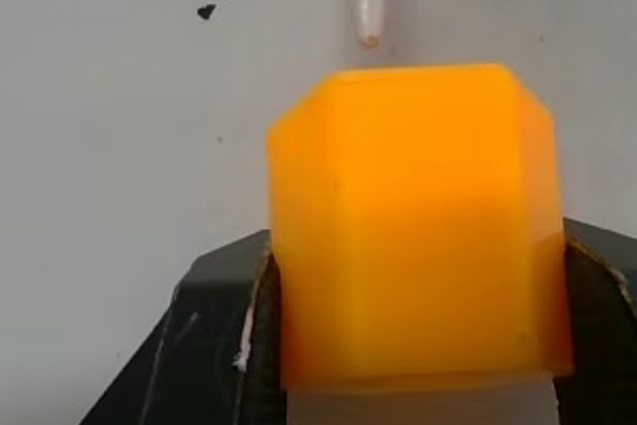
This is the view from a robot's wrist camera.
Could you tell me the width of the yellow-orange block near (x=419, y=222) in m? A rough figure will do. 0.03
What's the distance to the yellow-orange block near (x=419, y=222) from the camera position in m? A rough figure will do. 0.08
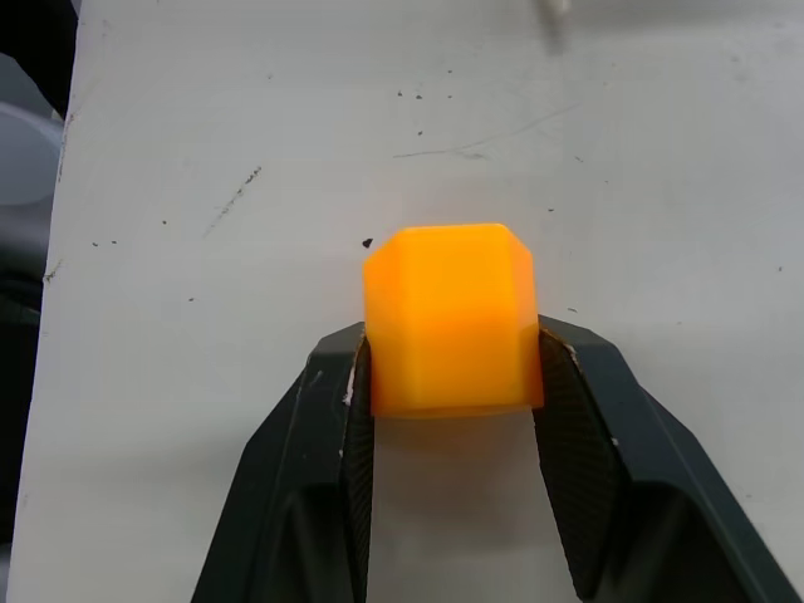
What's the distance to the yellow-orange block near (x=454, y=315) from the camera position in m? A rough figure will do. 0.08
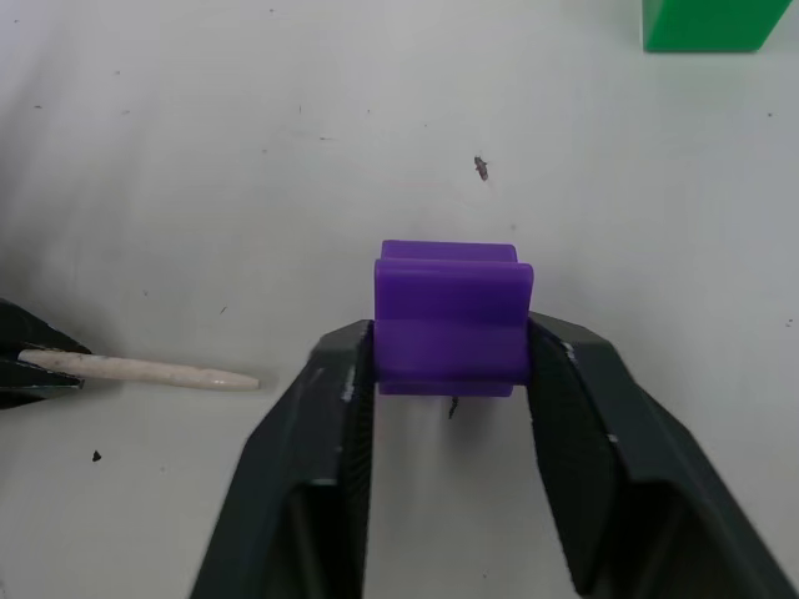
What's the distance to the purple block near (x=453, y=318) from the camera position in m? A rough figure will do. 0.09
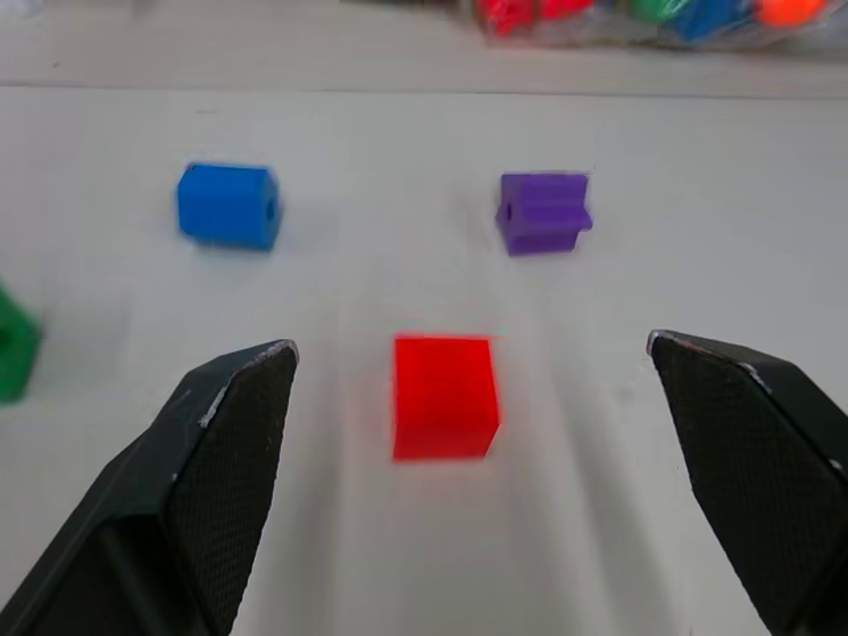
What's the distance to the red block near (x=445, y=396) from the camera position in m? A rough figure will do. 0.15
